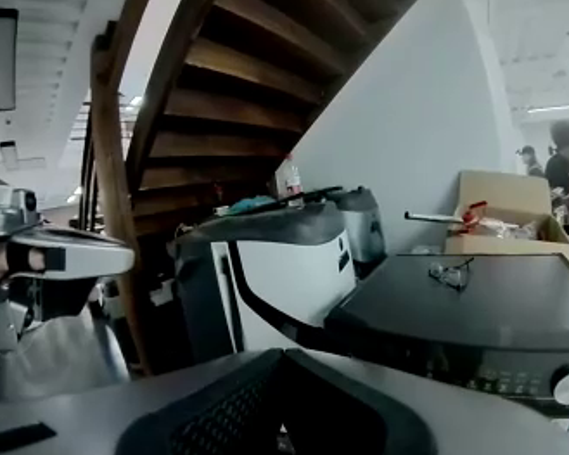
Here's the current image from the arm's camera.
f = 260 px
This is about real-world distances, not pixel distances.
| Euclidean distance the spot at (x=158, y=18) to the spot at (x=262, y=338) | 1.537 metres |
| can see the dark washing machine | yes |
